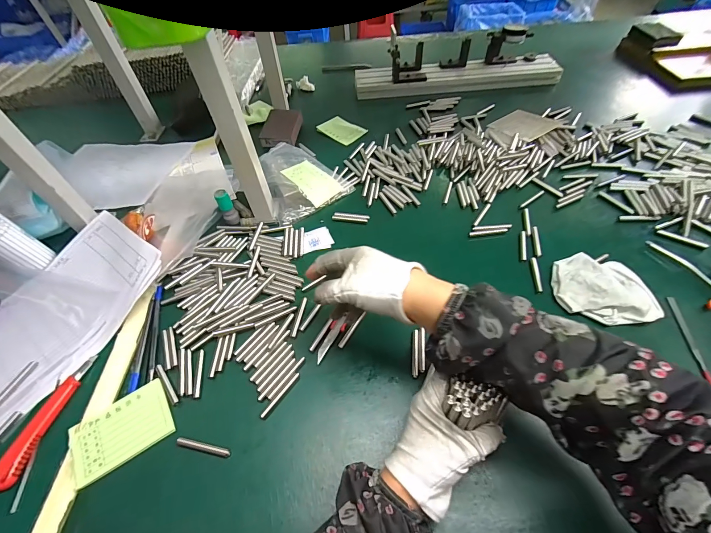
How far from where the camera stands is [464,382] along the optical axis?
27.8 cm

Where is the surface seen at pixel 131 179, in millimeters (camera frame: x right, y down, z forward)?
(-467, -182, 668)

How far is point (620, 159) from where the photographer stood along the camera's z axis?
0.60 metres

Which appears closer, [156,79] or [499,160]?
[499,160]

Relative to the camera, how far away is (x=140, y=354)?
15.90 inches

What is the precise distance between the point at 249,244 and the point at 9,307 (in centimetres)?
35.1

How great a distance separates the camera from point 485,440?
0.866 ft

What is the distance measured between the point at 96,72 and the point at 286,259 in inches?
34.20

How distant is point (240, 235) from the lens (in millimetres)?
517

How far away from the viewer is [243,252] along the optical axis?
49.1 centimetres

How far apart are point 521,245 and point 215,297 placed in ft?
1.46

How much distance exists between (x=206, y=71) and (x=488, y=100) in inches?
25.19

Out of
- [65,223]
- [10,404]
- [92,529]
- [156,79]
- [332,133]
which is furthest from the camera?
[156,79]

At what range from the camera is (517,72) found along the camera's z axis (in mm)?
775

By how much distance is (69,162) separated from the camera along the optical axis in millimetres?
597

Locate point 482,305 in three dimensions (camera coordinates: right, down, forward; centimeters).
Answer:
(9.6, 2.9, 24.1)

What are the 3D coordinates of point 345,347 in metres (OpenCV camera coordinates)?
(-0.012, 0.100, 0.391)

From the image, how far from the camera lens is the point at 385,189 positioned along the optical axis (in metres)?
0.57

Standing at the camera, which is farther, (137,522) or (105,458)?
(105,458)

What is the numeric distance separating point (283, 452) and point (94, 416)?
0.722 ft

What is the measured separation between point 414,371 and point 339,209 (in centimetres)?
30.0

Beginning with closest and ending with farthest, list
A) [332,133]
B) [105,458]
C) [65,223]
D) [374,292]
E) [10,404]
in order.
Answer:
[374,292], [105,458], [10,404], [65,223], [332,133]

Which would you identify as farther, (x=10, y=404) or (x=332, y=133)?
(x=332, y=133)
